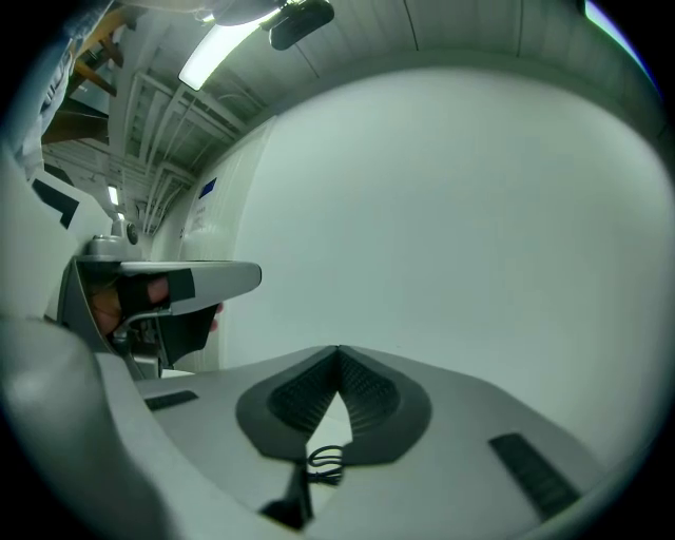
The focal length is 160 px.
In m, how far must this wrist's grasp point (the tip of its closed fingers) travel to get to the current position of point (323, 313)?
0.210

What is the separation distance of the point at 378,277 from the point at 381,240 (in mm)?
71

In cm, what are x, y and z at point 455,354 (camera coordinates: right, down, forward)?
(19.4, 14.6, 21.2)

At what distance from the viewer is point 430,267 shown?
0.252m

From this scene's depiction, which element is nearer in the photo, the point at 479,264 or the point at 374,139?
the point at 479,264

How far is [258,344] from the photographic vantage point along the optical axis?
355mm

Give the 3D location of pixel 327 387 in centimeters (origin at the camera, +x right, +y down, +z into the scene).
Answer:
(-0.8, 8.1, 9.2)

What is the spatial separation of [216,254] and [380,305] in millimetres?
604

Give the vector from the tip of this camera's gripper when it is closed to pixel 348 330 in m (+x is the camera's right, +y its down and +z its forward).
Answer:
(0.024, 0.065, 0.181)

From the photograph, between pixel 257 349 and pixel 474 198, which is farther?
pixel 257 349

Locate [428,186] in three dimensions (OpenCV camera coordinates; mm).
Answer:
(180, -165, 276)

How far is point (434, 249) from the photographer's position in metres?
0.254

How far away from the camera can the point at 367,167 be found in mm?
339

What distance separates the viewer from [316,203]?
37.3 cm

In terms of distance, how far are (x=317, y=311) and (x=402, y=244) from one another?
0.690ft

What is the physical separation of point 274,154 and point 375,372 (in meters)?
0.675

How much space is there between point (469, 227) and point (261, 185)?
1.971 feet

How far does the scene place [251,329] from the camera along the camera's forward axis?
37.2 cm

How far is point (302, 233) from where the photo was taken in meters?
0.370

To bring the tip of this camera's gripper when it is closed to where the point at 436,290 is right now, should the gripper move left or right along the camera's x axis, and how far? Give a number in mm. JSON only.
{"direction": "right", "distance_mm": 170}

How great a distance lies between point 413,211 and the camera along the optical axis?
0.916 feet

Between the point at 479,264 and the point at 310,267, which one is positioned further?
the point at 310,267

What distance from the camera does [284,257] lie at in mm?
376

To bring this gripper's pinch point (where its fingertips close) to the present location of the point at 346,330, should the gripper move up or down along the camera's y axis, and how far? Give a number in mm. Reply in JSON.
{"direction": "down", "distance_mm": 66}

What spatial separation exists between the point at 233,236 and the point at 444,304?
62.4 cm
